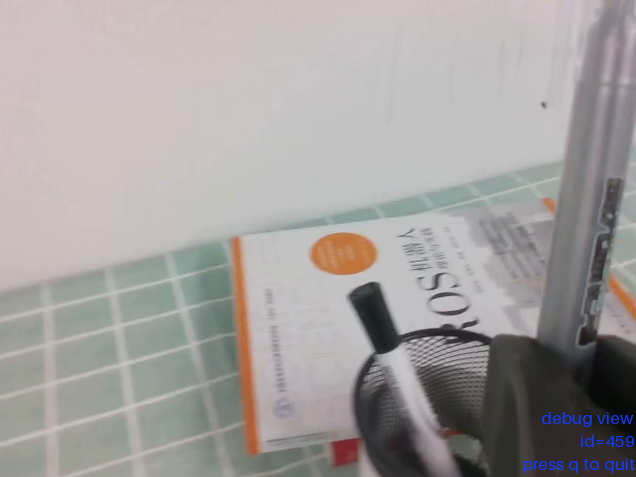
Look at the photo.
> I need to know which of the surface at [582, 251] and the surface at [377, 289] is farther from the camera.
the surface at [377, 289]
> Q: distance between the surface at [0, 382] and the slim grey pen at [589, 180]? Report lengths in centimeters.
42.4 cm
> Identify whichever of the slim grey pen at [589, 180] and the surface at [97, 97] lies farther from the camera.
the surface at [97, 97]
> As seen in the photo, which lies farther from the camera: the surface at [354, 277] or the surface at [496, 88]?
the surface at [496, 88]
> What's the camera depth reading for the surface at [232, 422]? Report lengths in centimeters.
39.2 cm
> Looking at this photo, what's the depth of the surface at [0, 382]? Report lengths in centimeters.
42.4 cm
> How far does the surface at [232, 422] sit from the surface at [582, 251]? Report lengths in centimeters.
32.3 cm
